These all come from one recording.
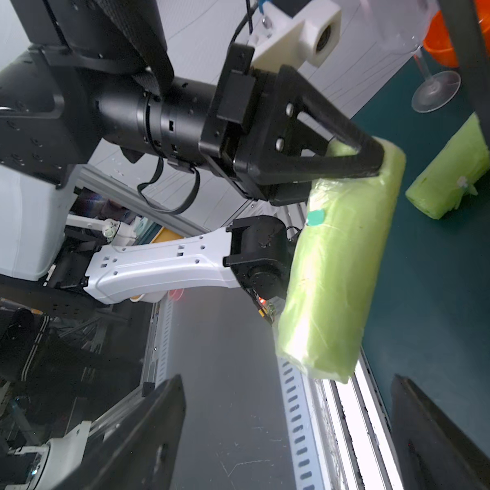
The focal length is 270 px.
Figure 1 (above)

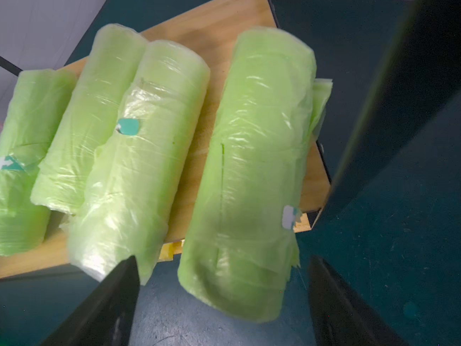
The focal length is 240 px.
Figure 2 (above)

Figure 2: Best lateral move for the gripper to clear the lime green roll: right.
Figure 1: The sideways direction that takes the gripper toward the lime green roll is right.
